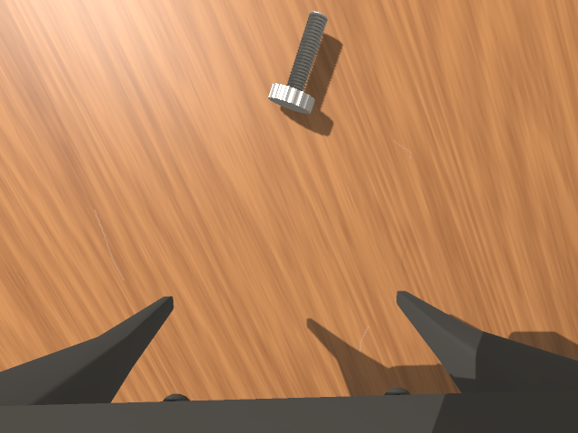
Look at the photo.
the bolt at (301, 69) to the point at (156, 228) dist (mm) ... 125
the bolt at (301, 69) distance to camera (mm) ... 160
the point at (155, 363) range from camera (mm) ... 211
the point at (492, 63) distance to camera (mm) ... 172
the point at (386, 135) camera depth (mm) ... 180
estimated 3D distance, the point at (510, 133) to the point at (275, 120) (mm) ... 133
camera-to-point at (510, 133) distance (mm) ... 178
